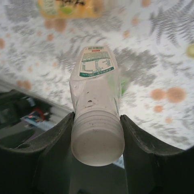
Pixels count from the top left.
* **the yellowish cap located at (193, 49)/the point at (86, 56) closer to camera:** point at (86, 56)
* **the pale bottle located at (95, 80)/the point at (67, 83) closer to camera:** pale bottle located at (95, 80)
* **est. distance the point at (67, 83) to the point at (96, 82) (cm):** 36.2
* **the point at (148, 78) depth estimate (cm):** 39.2
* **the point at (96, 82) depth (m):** 0.160
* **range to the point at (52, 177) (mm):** 77
